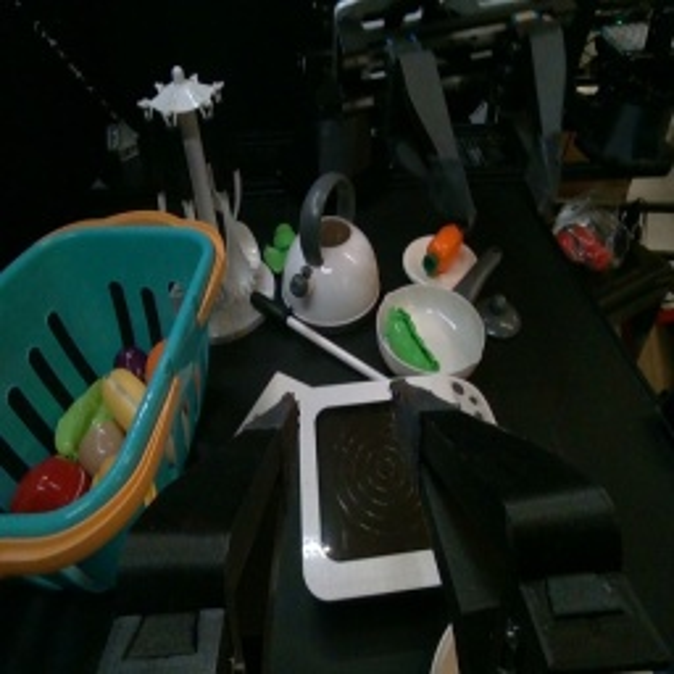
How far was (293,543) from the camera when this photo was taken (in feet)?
1.133

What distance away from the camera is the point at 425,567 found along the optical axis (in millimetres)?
289

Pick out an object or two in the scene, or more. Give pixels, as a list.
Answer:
- white kettle [330, 264]
- white kitchen scale [369, 496]
- white bowl [438, 330]
- worktop [564, 396]
- pea pod [414, 335]

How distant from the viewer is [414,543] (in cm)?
29.8
